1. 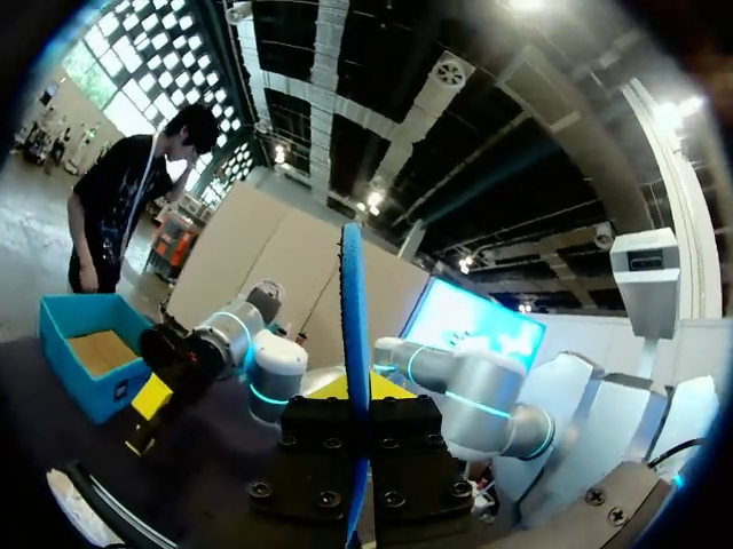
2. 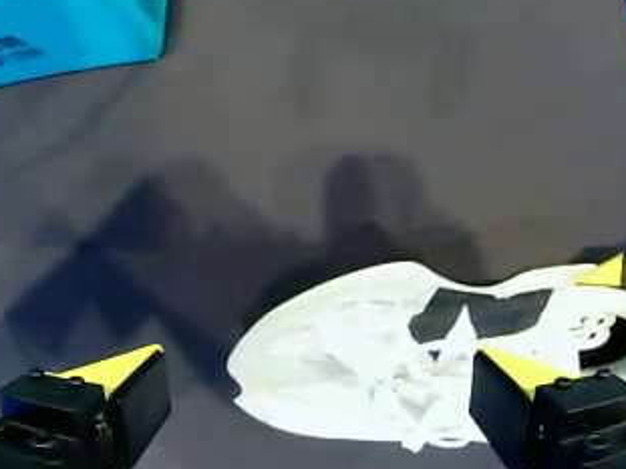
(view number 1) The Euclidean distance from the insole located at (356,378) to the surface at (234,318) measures 0.38 meters.
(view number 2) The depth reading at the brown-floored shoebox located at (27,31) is 0.20 meters.
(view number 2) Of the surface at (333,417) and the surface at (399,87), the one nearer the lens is the surface at (333,417).
